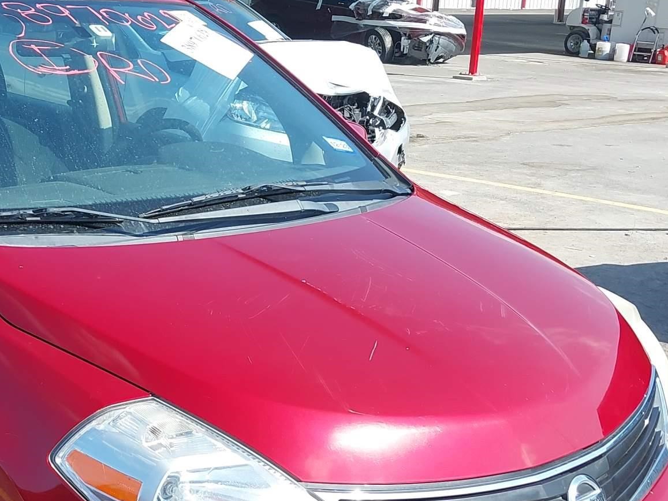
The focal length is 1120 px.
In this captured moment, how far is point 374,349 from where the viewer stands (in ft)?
7.42

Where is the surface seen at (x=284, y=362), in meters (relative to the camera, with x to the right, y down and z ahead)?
(-0.09, 0.21, 2.15)

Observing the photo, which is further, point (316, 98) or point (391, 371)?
point (316, 98)

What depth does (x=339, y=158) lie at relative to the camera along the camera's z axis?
134 inches

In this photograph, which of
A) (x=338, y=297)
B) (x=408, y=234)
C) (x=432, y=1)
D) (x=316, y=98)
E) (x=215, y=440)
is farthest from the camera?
(x=432, y=1)

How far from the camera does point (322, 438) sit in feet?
6.55

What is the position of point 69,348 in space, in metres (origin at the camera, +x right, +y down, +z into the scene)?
(-0.51, 0.19, 2.10)

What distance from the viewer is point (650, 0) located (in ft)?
86.4

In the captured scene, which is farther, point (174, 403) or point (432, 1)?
point (432, 1)

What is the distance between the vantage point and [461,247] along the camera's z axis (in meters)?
2.93

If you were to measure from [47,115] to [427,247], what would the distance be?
1.02 metres

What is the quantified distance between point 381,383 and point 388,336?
0.19 m

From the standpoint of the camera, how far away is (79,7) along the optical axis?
10.8 feet

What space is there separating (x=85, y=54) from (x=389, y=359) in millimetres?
1415

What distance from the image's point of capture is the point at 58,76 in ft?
9.72

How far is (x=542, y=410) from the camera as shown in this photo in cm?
225

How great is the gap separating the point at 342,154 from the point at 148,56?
646 mm

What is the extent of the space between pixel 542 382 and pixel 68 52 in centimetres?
160

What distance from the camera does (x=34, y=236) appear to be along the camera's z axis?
2.44 meters

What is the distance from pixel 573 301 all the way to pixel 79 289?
1.23 metres

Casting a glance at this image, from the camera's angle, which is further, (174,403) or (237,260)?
(237,260)

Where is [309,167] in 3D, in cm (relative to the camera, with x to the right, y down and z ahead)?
(-7, -23, 325)

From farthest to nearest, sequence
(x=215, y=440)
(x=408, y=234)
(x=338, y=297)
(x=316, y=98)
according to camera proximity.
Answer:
(x=316, y=98), (x=408, y=234), (x=338, y=297), (x=215, y=440)
